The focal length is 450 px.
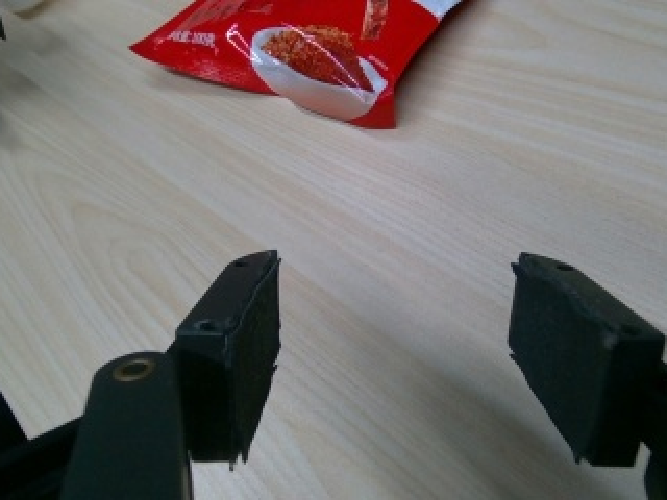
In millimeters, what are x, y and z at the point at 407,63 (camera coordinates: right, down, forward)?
(30, -74, 179)

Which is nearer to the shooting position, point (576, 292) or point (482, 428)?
point (576, 292)

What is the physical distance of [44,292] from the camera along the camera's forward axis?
20.1 cm

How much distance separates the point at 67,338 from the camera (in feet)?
0.606

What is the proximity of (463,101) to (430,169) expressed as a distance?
0.111 feet

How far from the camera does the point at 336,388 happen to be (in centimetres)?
14.0

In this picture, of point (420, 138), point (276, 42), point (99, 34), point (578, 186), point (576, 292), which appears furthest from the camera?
point (99, 34)

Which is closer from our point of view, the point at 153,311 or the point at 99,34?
the point at 153,311

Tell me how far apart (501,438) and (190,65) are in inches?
8.41

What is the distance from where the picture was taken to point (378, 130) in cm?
18.2

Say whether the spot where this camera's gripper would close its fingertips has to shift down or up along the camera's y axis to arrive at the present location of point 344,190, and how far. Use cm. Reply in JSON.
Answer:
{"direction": "up", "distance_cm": 2.9}

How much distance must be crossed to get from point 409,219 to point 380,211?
0.012 metres

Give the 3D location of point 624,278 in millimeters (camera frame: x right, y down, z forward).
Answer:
(84, 8, 127)

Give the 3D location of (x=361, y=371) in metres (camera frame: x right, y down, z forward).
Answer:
(0.009, 0.038, 0.140)

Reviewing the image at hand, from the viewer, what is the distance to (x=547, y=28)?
0.585 ft

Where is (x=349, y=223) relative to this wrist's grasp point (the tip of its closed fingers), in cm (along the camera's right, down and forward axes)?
(-0.8, -1.6, 5.4)

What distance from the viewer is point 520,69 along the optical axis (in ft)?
0.569

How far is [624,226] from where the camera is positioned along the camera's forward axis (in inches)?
5.27

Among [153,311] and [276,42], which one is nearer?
[153,311]

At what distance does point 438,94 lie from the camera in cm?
18.0

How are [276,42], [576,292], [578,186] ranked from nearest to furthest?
[576,292] → [578,186] → [276,42]

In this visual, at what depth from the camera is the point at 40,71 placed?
295 mm

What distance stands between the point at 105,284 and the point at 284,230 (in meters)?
0.081

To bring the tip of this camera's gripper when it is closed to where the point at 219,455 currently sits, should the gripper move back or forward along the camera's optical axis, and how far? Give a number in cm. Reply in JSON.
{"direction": "back", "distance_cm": 4.0}

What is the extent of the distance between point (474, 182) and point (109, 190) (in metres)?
0.167

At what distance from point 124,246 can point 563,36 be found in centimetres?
20.0

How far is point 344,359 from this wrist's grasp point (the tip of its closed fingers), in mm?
43
